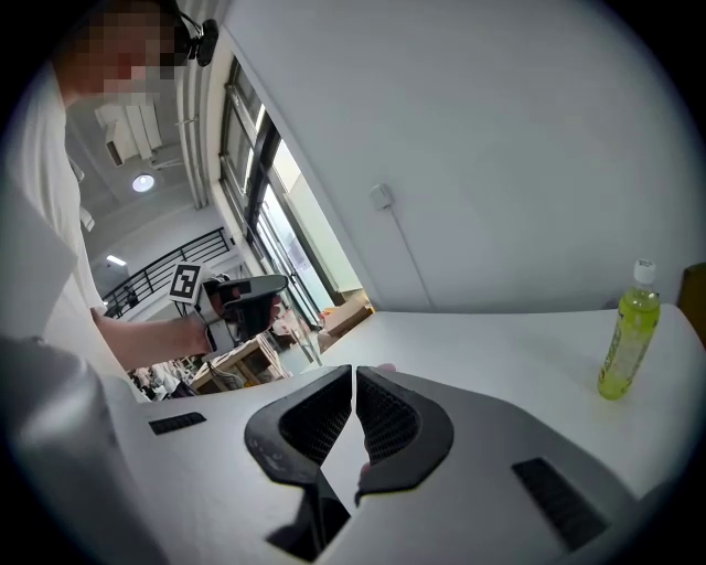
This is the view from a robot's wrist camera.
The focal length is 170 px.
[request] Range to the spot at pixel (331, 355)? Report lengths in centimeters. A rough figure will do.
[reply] 70 cm from the camera.
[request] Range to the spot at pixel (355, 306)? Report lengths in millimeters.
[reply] About 974 mm.
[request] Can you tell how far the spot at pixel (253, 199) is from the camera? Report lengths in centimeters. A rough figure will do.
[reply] The spot at pixel (253, 199) sits about 217 cm away.
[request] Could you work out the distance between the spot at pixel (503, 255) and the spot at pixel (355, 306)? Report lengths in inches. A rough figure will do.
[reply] roughly 30 in
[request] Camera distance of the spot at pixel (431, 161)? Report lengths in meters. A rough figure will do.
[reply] 0.45 m, roughly.
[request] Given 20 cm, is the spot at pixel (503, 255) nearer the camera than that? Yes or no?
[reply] No.
